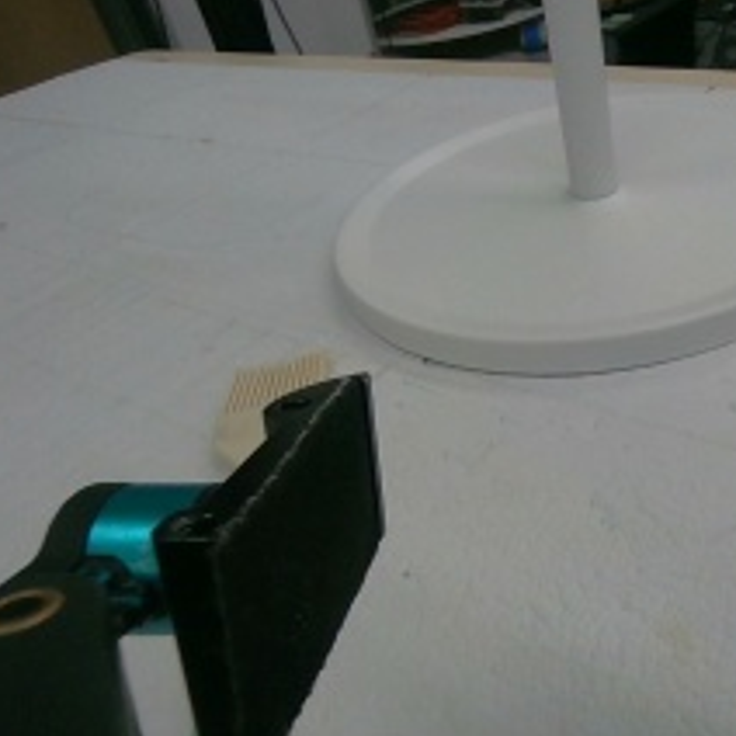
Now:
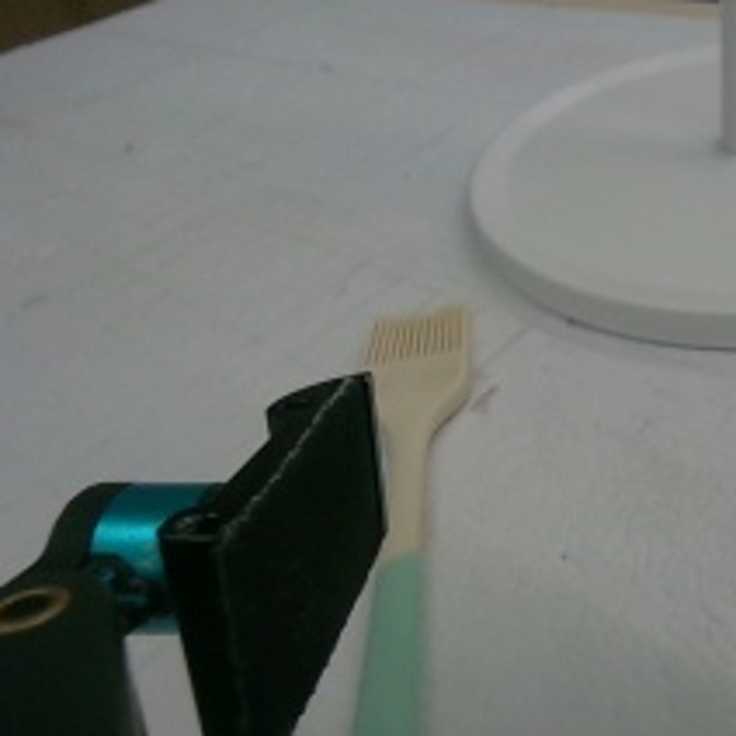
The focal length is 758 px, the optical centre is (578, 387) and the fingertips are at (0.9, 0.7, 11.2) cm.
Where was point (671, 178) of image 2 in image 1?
[523, 224]
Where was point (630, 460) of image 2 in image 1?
[472, 481]
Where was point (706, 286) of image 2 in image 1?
[547, 318]
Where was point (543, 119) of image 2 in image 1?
[410, 177]
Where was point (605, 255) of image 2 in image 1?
[457, 296]
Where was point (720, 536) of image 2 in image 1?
[550, 542]
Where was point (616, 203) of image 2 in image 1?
[470, 249]
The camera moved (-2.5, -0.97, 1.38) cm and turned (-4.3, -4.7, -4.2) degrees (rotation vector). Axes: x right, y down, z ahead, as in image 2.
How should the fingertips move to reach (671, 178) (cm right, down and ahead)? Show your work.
Same point in image 1: (523, 224)
Lens distortion: small
Corrected for the turn = (523, 224) rotated by (4.3, 4.7, 4.2) degrees = (599, 162)
Shift in x = 599 - 671 = -72 px
Pixels from centre = 599 - 578 = 21 px
Depth = (focal length × move right - pixels from centre × move ahead) / shift = (758 × (-2.5) - 21 × 1.38) / (-72) = (-1895 - 28.98) / (-72) = -1923.98 / (-72) = 26.7 cm
Right of the camera = (x - centre x) × depth / focal length = (671 - 578) × 26.7 / 758 = 3.3 cm
Down from the camera = (y - centre y) × depth / focal length = (178 - 387) × 26.7 / 758 = -7.4 cm
From the fingertips = (right, down, depth) - fingertips = (3.3, -7.4, 26.7) - (0.9, 0.7, 11.2) = (2.4, -8.1, 15.5) cm
Would closing now pinch that exact spot? no
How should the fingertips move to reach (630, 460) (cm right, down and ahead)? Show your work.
Same point in image 1: (472, 481)
Lens distortion: small
Corrected for the turn = (472, 481) rotated by (4.3, 4.7, 4.2) degrees = (531, 418)
Shift in x = 531 - 630 = -99 px
Pixels from centre = 531 - 578 = -47 px
Depth = (focal length × move right - pixels from centre × move ahead) / shift = (758 × (-2.5) - (-47) × 1.38) / (-99) = (-1895 - (-64.86)) / (-99) = -1830.14 / (-99) = 18.5 cm
Right of the camera = (x - centre x) × depth / focal length = (630 - 578) × 18.5 / 758 = 1.3 cm
Down from the camera = (y - centre y) × depth / focal length = (460 - 387) × 18.5 / 758 = 1.8 cm
From the fingertips = (right, down, depth) - fingertips = (1.3, 1.8, 18.5) - (0.9, 0.7, 11.2) = (0.4, 1.1, 7.3) cm
Would closing now pinch that exact spot? no
